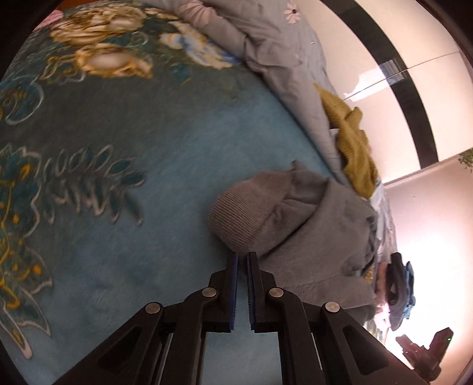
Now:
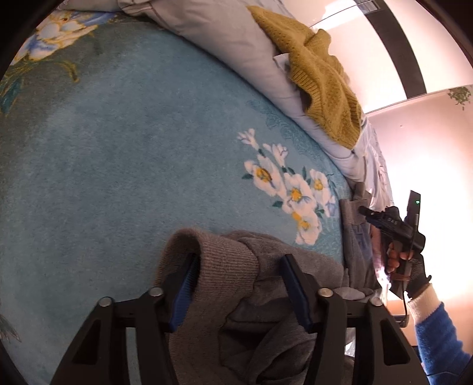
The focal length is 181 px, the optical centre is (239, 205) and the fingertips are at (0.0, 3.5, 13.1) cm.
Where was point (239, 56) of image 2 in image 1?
[312, 125]
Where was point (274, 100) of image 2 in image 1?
[326, 159]
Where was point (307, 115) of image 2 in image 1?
[343, 171]
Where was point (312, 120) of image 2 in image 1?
[346, 175]
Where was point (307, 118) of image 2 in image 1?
[343, 173]
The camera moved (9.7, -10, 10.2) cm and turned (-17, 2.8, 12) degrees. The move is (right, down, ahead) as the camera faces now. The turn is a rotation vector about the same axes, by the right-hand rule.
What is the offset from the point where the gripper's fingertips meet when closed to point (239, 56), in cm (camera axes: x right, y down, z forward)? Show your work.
Match in image 1: (312, 125)
Lens distortion: too large to triangulate
Estimated depth ≈ 18.1 cm
Right of the camera ≈ 0.0 cm
Down from the camera ≈ -20.0 cm
From the fingertips = (right, down, depth) − fingertips = (0.0, -20.0, 18.1) − (0.0, 3.5, 13.1) = (0.0, -23.5, 5.0) cm
Would closing now pinch that exact spot? no
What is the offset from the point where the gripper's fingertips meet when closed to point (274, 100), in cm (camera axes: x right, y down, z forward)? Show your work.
Match in image 1: (326, 159)
Lens distortion: too large to triangulate
Estimated depth ≈ 24.2 cm
Right of the camera ≈ 5.4 cm
Down from the camera ≈ -16.2 cm
From the fingertips = (right, down, depth) − fingertips = (5.4, -16.2, 24.2) − (0.0, 3.5, 13.1) = (5.4, -19.7, 11.1) cm
Would closing now pinch that exact spot? no
